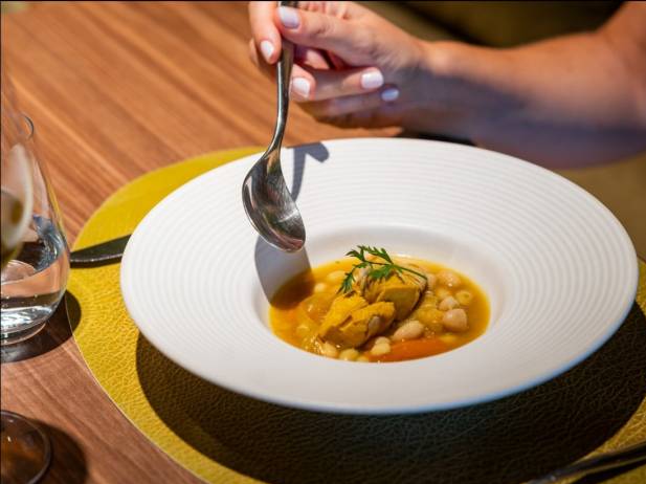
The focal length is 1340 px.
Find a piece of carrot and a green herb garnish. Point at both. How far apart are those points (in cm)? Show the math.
Piece of carrot: at (414, 349), depth: about 71.5 cm
Green herb garnish: at (374, 266), depth: about 74.6 cm
Difference across the image: about 4.9 cm
Depth difference = 74.6 - 71.5 = 3.1 cm
Straight-line distance = sqrt(difference across the image^2 + depth difference^2) = sqrt(4.9^2 + 3.1^2) = 5.8 cm
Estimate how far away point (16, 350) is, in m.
0.701
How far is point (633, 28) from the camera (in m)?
1.103
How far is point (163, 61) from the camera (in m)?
1.002
